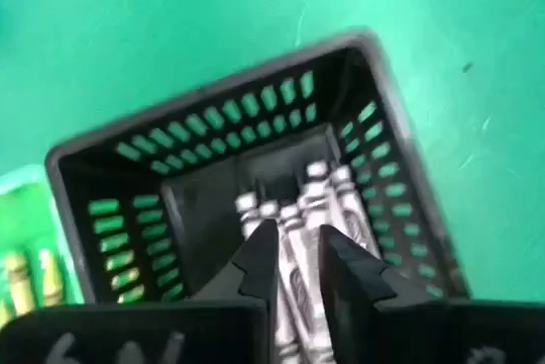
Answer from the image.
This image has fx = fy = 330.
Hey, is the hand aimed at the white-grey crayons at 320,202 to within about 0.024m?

yep

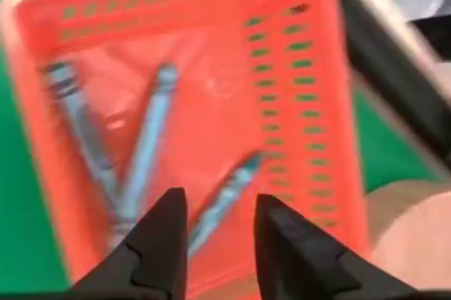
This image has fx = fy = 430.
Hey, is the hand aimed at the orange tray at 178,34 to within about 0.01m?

nope

